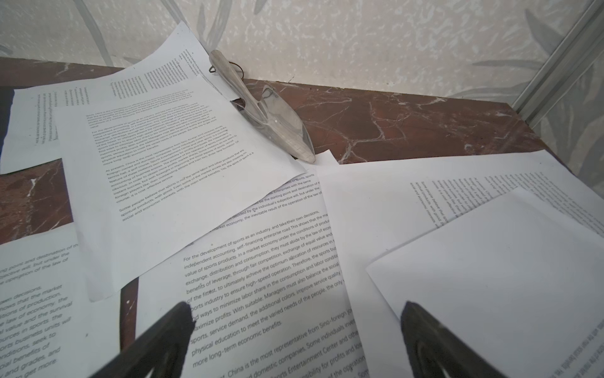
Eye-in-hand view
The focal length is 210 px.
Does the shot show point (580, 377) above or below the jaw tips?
Below
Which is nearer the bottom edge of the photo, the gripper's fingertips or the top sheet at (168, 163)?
The gripper's fingertips
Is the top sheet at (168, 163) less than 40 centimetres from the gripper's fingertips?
Yes
